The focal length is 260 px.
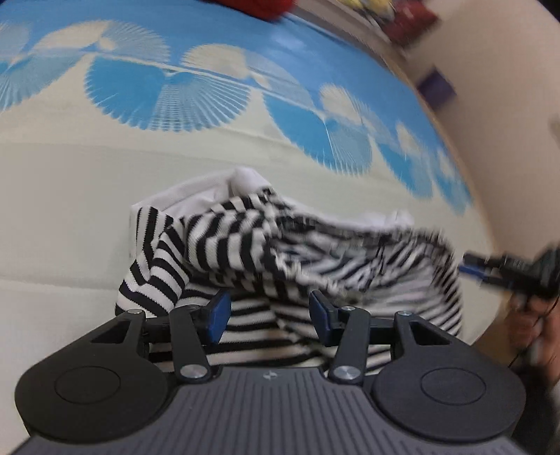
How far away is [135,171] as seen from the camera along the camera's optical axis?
0.791ft

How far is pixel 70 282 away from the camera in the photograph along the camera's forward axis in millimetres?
168

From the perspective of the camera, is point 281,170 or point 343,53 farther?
point 343,53

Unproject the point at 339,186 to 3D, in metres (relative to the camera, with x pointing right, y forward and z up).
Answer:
(0.104, 0.407, 0.075)

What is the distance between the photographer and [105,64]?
264 millimetres

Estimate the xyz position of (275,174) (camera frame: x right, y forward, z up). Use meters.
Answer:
(-0.001, 0.345, 0.080)

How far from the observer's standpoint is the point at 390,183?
1.663ft

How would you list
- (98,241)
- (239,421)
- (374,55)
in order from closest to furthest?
(239,421), (98,241), (374,55)

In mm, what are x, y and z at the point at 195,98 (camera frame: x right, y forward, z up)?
(-117, 328, 196)

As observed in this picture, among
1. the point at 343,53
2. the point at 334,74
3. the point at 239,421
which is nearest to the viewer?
the point at 239,421

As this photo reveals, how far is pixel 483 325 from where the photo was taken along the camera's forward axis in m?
0.530

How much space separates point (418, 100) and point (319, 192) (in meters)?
1.116

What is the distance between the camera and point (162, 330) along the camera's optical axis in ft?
0.275

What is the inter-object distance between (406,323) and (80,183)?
28.6 cm

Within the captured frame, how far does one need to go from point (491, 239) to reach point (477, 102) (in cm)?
85.5

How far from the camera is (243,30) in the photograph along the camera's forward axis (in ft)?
1.661

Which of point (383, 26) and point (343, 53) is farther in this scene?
point (383, 26)

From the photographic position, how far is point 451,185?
0.775 m

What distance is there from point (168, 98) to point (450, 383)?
392 millimetres

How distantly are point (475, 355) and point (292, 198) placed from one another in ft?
0.988

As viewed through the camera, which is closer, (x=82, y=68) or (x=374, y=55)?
(x=82, y=68)

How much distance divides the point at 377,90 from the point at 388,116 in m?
0.157

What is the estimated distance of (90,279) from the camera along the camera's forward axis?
0.180 metres
